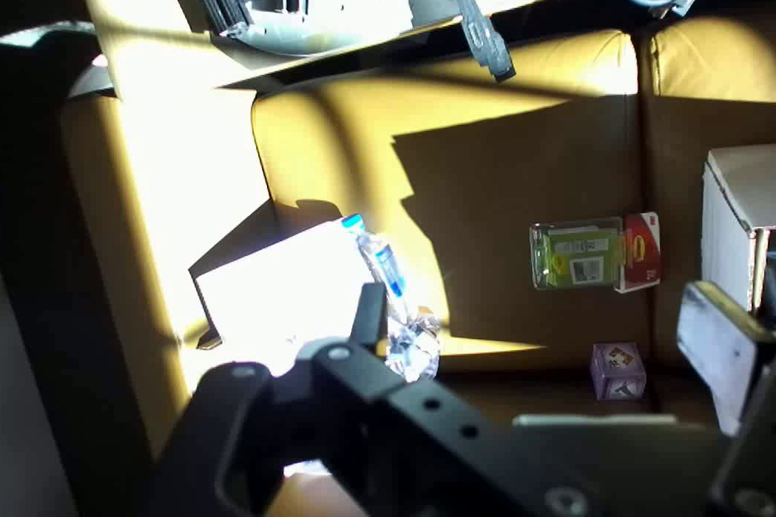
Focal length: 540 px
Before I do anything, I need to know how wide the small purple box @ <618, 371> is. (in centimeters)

7.8 cm

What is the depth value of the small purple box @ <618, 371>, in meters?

0.796 m

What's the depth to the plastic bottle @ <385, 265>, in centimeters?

80.6 cm

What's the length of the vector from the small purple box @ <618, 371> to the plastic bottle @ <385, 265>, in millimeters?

376 mm

